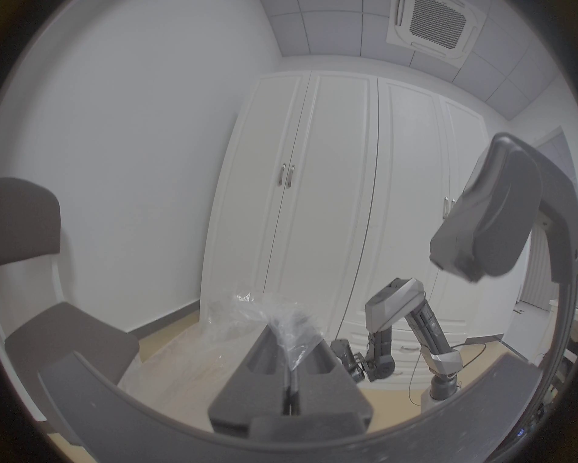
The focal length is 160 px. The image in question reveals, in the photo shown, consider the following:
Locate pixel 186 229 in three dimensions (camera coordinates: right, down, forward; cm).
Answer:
(-65.6, -1.0, 89.6)

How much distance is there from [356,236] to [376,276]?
0.200 meters

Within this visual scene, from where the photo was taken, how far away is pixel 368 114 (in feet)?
2.037

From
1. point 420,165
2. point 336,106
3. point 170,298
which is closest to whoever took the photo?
point 420,165

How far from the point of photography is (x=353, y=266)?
0.642m

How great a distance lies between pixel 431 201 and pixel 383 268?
15.10 inches

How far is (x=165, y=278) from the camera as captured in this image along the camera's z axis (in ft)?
2.536

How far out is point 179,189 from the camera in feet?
2.563

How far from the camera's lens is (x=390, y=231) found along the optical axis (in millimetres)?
605

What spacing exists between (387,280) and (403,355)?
0.434 m

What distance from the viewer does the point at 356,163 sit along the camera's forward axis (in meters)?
0.644

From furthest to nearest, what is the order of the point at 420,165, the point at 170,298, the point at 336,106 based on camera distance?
the point at 170,298 > the point at 336,106 > the point at 420,165

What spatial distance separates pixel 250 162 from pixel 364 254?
2.340 feet

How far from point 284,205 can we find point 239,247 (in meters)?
0.311

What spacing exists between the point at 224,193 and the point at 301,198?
42.4cm

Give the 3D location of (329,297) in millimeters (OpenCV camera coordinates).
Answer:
(181, 298, 665)

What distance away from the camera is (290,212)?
71.5cm

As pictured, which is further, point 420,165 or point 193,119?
point 193,119

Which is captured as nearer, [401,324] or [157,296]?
[401,324]

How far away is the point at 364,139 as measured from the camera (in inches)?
24.90

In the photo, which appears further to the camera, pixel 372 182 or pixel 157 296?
pixel 157 296

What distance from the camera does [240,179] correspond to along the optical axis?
30.80 inches

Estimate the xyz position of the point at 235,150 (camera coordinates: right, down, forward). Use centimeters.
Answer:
(-30.3, -45.7, 79.7)
